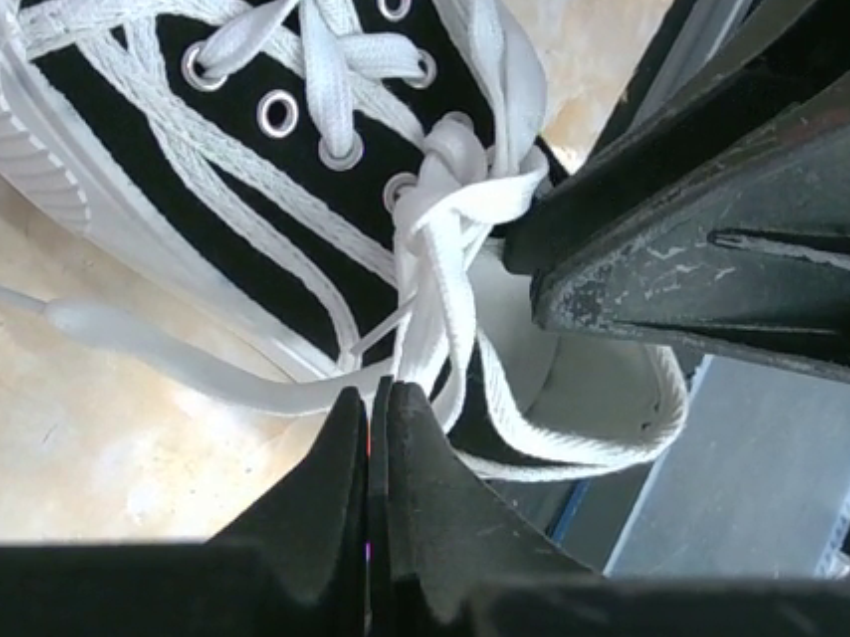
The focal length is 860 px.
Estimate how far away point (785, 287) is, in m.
0.17
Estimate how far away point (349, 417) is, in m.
0.12
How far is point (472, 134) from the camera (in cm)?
18.0
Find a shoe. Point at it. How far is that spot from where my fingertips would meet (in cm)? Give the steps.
Where the fingertips would meet: at (384, 404), depth ≈ 14.9 cm
Shoe: at (237, 74), depth ≈ 15.7 cm
Forward = object depth - fingertip depth = 15.7 - 14.9 = 0.8 cm
Right of the fingertips ≈ -2.7 cm
Down from the fingertips ≈ -5.9 cm
Distance = sqrt(forward^2 + right^2 + down^2) = sqrt(0.8^2 + (-2.7)^2 + (-5.9)^2) = 6.5 cm
